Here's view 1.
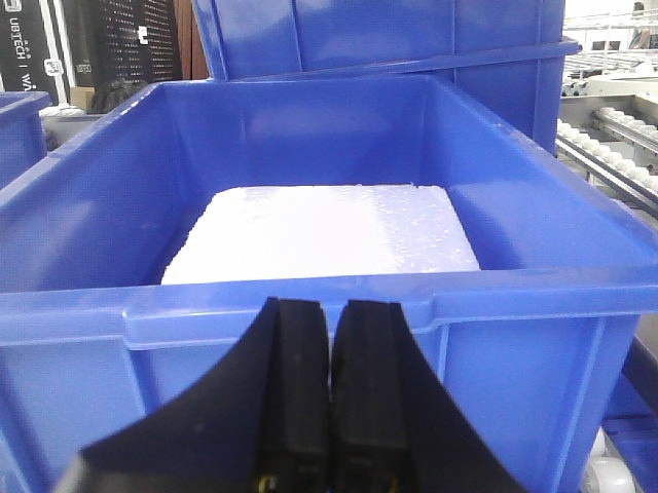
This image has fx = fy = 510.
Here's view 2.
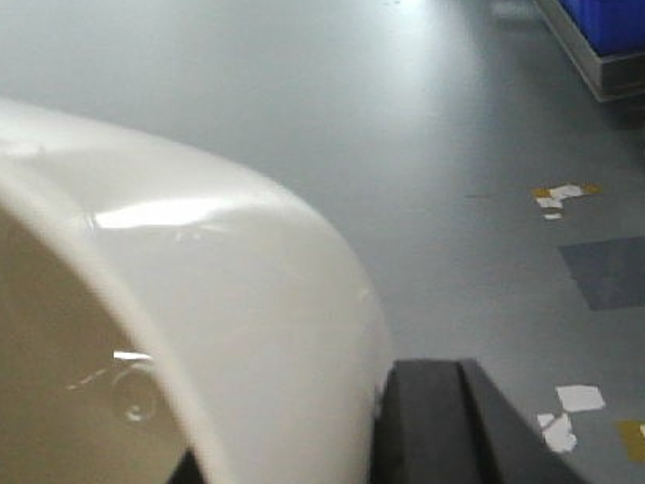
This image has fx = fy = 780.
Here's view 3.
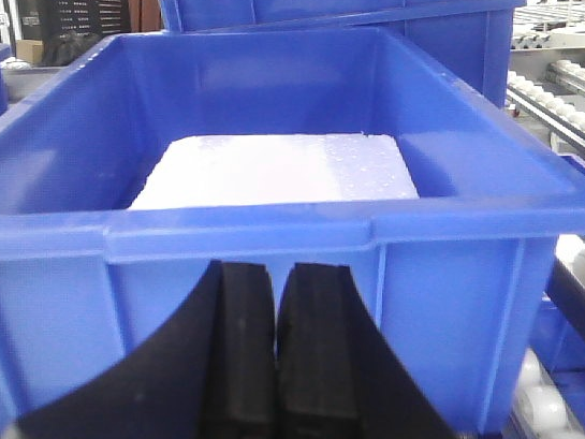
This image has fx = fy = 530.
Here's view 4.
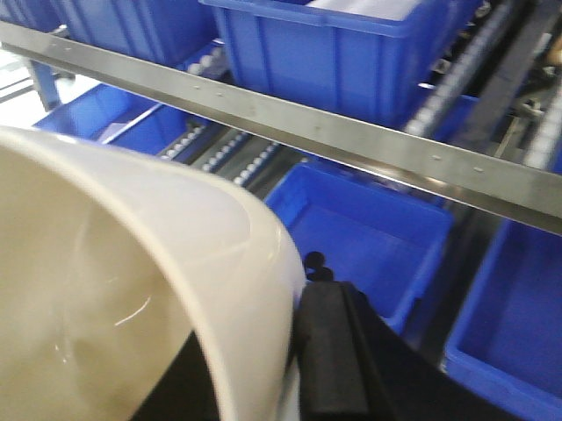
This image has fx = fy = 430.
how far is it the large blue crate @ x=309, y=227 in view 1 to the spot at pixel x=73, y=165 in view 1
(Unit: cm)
19.5 cm
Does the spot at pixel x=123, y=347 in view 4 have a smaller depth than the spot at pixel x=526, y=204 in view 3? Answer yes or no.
yes
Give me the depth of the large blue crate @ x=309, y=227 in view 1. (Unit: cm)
45.5 cm
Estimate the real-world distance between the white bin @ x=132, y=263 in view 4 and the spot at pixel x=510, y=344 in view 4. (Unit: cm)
91.7 cm
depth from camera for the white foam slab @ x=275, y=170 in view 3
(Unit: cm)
49.7 cm
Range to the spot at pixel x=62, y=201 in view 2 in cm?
7.8 cm
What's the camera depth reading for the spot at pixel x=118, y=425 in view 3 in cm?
6.2 cm
